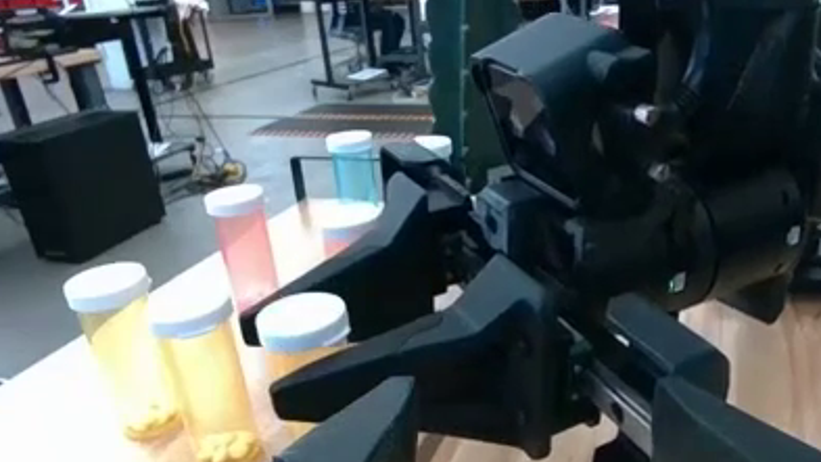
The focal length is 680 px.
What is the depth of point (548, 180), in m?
0.226
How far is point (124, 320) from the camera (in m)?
0.231
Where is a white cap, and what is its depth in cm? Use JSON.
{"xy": [303, 320], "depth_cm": 19.6}
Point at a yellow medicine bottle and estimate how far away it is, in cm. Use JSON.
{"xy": [109, 289], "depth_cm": 22.7}
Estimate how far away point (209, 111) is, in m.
5.041
